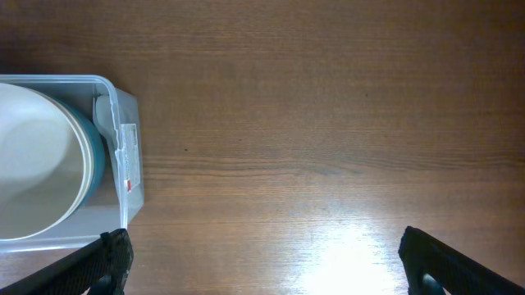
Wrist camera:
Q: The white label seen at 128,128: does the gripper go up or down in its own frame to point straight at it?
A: Down
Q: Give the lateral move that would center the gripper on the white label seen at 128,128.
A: Left by 162 millimeters
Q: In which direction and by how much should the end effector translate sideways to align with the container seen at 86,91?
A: Left by 243 millimeters
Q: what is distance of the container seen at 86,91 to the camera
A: ~366 millimeters
